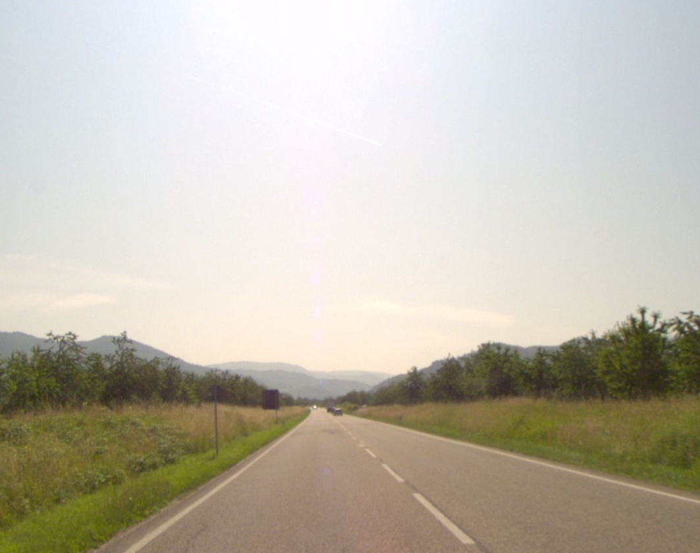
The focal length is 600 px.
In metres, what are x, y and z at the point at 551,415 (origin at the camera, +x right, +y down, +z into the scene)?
(8.17, 5.74, 24.02)

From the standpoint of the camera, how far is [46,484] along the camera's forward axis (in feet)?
32.7

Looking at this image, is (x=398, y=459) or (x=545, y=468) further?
(x=398, y=459)

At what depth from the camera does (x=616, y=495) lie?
10317mm

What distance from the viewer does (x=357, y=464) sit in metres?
16.7

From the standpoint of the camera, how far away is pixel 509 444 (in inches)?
862

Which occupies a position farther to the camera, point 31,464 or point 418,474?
point 418,474

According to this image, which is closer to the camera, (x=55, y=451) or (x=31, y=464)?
(x=31, y=464)

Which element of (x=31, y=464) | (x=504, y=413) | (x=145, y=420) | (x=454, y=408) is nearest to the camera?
(x=31, y=464)

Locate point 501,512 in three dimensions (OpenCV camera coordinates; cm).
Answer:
(235, 367, 882)

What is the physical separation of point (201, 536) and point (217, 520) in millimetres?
1219

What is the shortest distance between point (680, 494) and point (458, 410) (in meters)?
31.3

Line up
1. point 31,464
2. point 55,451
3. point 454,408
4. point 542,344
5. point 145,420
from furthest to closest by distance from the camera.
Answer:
point 542,344 > point 454,408 > point 145,420 > point 55,451 > point 31,464

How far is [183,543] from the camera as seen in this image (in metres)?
7.17

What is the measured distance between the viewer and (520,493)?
10788 mm

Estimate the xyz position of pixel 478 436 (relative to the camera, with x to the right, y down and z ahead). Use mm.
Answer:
(5525, 6970, 25206)

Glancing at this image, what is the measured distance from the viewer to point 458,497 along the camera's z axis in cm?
1046

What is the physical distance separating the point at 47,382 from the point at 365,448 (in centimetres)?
2655

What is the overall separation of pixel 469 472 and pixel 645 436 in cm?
537

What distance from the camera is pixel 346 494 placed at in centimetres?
1124

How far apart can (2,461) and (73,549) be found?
409 cm

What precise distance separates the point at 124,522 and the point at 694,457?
39.6ft

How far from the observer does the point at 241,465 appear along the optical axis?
57.7ft
